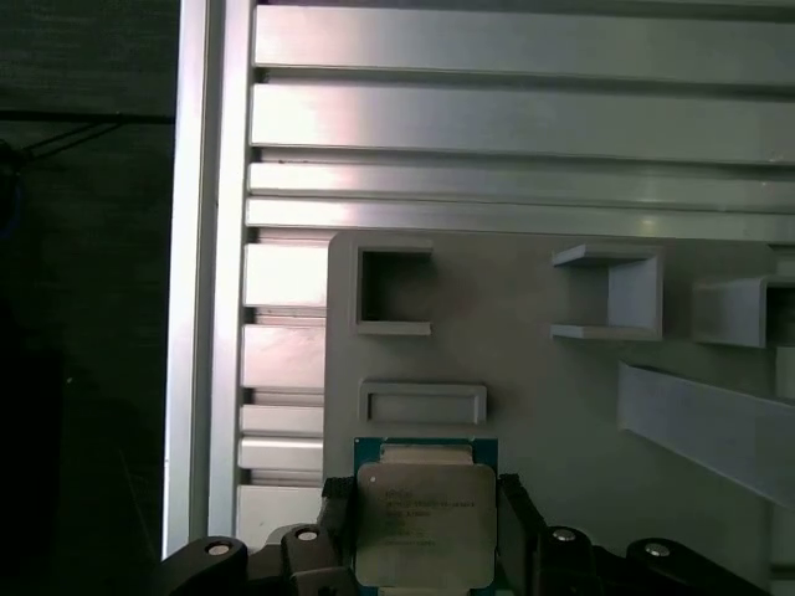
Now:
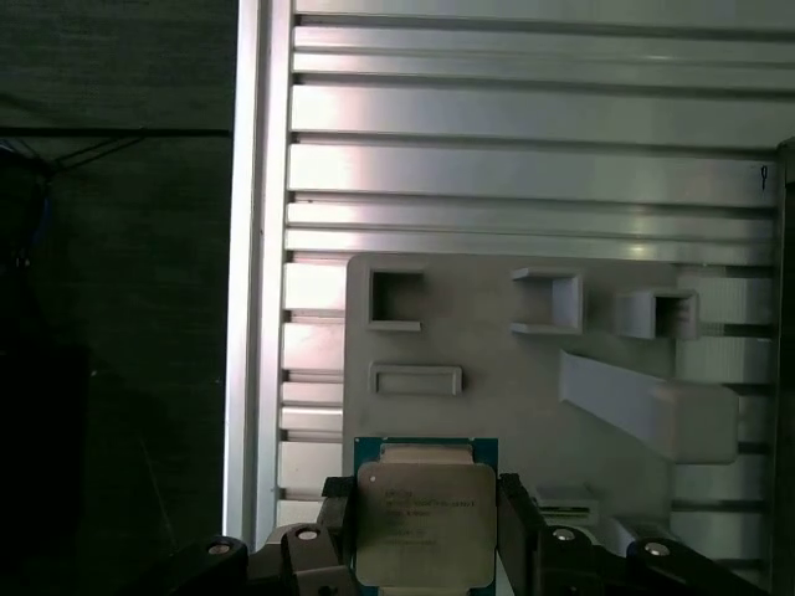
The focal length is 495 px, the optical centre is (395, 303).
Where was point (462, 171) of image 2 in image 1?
[484, 121]
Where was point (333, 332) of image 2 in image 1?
[311, 337]
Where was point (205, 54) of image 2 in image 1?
hidden
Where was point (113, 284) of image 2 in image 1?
[91, 284]
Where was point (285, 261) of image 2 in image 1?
[245, 241]
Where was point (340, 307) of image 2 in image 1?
[321, 303]
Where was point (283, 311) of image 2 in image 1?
[244, 308]
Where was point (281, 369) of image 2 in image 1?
[241, 386]
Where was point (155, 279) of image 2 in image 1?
[136, 279]
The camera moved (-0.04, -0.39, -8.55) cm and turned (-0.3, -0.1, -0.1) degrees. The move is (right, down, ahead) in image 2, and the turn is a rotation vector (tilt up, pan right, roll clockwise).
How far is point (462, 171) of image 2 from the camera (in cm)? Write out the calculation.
Same point in image 1: (484, 121)
Lens distortion: small
With the camera's turn undone = (484, 121) rotated by (0.3, 0.1, 0.1) degrees = (485, 118)
Disparity in y = 118 − 171 = -53 px
Pixels from centre = 118 − 303 = -185 px
Depth = (focal length × move down − pixels from centre × move ahead) / disparity = (495 × (-0.39) − (-185) × (-8.55)) / (-53) = (-193.05 − 1581.75) / (-53) = -1774.8 / (-53) = 33.5 cm
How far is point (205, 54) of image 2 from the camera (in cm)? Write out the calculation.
Same point in image 1: hidden, so can't triangulate
Estimated depth ≈ 118.7 cm
